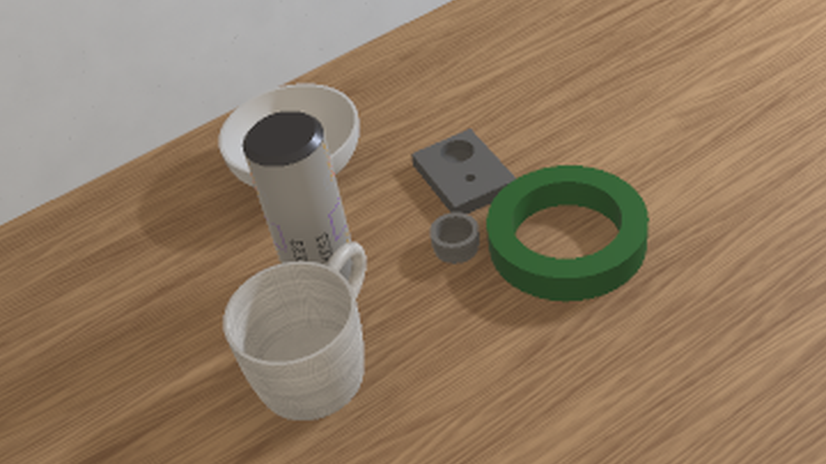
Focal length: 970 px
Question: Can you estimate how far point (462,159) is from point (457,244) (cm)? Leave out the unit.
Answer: 10.9

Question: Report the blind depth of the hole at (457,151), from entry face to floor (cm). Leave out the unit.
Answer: 1.0

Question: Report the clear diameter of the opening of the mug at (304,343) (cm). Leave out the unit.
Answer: 7.9

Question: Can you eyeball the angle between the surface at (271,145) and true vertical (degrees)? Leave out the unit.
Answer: 88

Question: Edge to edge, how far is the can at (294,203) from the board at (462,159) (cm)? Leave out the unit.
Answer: 8.3

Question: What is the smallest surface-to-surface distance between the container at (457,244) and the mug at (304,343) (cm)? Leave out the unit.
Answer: 5.5

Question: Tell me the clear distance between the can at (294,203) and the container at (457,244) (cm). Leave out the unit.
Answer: 5.6

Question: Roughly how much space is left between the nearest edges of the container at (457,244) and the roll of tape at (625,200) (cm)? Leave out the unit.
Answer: 0.6

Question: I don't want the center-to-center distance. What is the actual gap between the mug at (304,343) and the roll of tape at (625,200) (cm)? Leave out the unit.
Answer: 8.8

